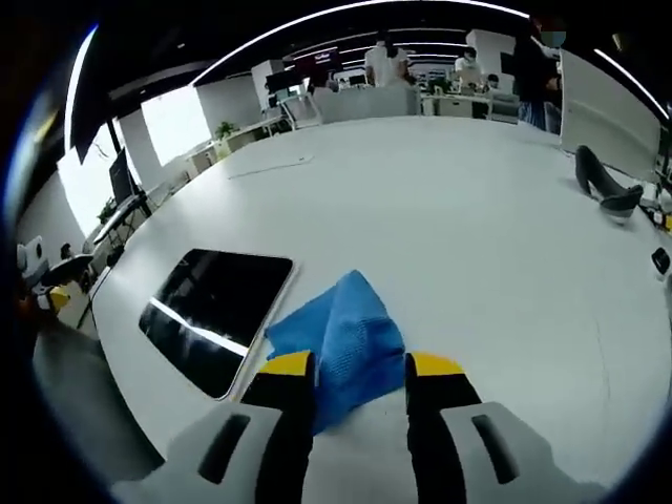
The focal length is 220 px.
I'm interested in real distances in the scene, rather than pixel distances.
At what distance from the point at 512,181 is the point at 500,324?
11.46 inches

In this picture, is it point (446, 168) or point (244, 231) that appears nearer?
point (244, 231)

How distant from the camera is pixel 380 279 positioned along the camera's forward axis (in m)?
0.19

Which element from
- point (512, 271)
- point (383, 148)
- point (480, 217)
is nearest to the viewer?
point (512, 271)

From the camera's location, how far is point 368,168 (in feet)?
1.28

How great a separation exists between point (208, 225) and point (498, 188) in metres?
0.51

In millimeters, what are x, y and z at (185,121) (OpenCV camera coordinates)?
(-3454, -2881, 3101)

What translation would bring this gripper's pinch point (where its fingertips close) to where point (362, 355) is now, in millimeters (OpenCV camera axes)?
(-3, -1, -16)

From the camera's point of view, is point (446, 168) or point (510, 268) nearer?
point (510, 268)

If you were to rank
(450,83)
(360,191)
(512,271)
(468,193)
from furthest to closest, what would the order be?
(450,83), (360,191), (468,193), (512,271)

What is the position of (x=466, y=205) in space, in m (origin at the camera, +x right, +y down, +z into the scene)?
(0.155, -0.066, 0.251)

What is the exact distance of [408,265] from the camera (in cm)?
19.5

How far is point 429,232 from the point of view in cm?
22.5

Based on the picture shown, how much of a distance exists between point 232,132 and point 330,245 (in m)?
4.20

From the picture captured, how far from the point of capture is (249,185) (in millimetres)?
467

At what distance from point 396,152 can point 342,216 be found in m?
0.27

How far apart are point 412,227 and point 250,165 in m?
0.62

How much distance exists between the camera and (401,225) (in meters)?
0.24

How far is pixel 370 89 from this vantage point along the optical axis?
84.3cm

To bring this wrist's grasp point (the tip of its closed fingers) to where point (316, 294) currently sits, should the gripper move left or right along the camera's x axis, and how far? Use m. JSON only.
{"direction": "left", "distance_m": 0.038}

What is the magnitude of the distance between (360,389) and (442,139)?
60.6cm

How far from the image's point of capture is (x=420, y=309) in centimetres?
16.0

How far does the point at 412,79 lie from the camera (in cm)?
160.8

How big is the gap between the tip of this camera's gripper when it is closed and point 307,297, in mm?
79

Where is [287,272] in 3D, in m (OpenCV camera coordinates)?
(-0.058, 0.016, 0.210)

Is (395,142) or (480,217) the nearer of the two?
(480,217)

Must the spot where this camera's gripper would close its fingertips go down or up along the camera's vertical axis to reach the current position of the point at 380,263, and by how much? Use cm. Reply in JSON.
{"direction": "up", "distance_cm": 4.9}
